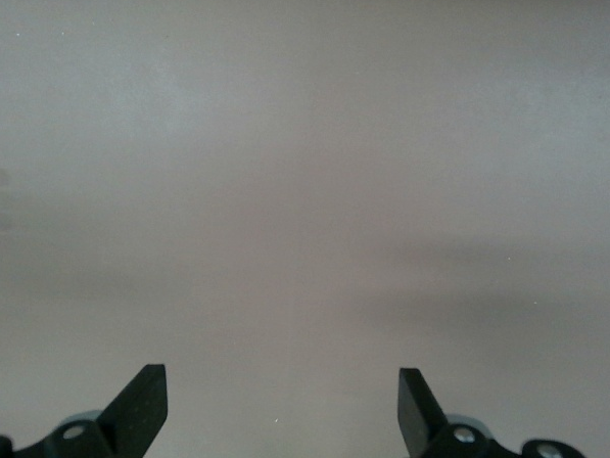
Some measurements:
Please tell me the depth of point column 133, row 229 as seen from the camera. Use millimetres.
565 mm
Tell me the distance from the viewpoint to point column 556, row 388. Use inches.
23.1 in
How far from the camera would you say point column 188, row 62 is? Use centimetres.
51.9 cm
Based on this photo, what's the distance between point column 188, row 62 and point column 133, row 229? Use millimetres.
241 mm
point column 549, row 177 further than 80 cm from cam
no
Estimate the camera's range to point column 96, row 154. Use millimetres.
547 mm
